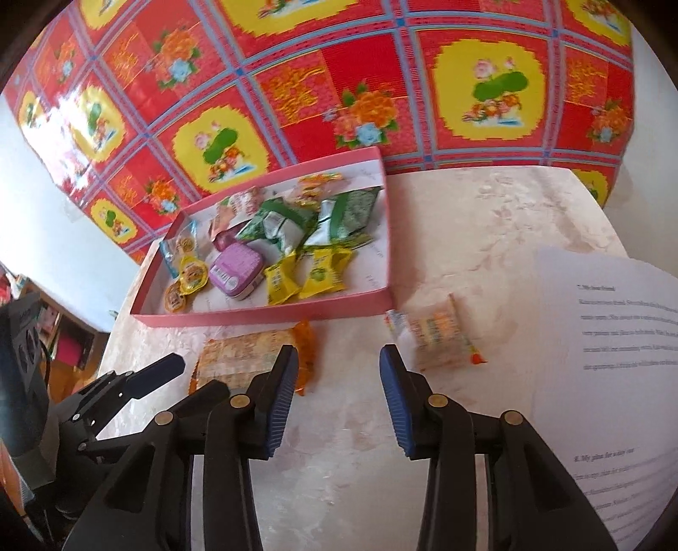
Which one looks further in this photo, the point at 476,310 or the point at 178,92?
the point at 178,92

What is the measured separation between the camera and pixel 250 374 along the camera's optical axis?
0.497ft

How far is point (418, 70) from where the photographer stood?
0.159 meters

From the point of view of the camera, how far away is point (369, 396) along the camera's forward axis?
144 millimetres

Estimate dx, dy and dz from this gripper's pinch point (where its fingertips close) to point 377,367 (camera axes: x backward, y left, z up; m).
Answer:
(-0.023, -0.022, -0.014)

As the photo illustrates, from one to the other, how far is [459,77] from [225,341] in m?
0.291

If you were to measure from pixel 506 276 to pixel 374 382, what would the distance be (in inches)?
4.48

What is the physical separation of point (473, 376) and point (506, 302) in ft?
0.177

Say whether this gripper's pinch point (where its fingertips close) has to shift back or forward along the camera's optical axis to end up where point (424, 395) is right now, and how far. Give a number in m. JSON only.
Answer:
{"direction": "back", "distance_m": 0.047}

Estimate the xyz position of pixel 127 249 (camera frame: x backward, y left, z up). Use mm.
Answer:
(-398, 432, 72)

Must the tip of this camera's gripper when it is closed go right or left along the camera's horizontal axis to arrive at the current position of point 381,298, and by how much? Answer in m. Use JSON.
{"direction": "right", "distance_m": 0.023}

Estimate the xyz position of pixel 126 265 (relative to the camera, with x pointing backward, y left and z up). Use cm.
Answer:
(-46.7, 50.6, 4.6)

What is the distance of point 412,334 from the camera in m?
0.134

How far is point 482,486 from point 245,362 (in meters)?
0.163

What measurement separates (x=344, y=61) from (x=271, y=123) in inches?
3.79

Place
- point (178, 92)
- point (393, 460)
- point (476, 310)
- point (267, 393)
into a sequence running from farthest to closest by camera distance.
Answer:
point (178, 92), point (476, 310), point (393, 460), point (267, 393)

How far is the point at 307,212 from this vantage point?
0.714 ft

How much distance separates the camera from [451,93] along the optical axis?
0.562 ft

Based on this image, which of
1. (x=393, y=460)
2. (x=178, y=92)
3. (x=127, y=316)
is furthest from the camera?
(x=127, y=316)

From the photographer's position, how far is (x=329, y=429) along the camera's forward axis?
13.9 cm

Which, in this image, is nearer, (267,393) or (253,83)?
(267,393)

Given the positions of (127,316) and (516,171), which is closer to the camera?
(516,171)

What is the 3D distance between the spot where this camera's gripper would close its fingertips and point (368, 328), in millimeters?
44

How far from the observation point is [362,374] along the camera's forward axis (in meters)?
0.153

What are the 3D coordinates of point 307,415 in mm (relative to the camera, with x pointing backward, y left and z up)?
(-148, 20, -82)

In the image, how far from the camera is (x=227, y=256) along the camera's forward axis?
0.752 feet

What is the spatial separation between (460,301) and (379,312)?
0.178 feet
